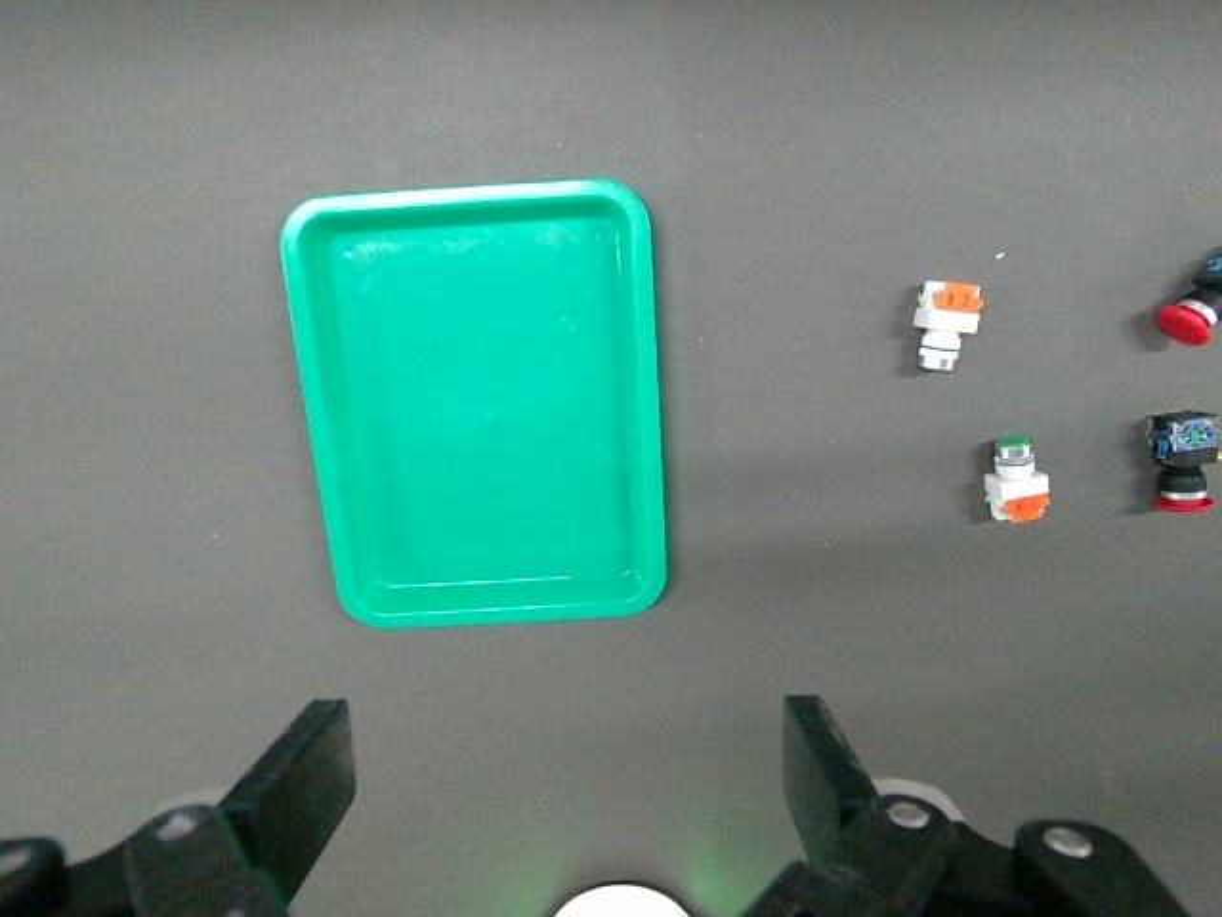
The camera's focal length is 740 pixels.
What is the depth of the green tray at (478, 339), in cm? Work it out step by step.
True span ≈ 32.9 cm
Opposite edges: (463, 189), (490, 622)
Apparent span = √((490 - 463)² + (622 - 189)²) = 434 px
Distance from the camera = focal length · true span / apparent span = 740 · 32.9 / 434 = 56.1 cm
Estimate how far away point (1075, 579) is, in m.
0.617
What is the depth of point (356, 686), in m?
0.640
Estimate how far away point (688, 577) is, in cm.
61.5
